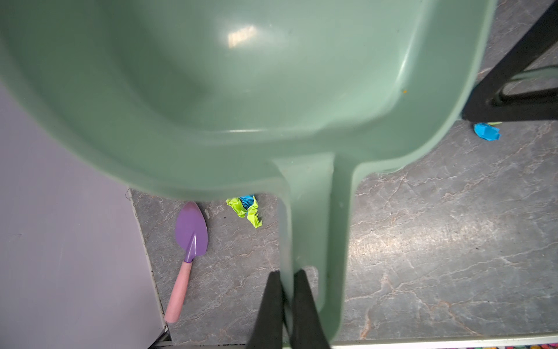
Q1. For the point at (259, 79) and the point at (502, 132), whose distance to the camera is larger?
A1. The point at (502, 132)

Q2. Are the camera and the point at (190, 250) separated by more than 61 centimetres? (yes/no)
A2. No

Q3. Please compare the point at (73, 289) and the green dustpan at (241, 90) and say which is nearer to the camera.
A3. The green dustpan at (241, 90)

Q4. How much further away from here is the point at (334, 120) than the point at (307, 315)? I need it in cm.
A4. 2.5 centimetres

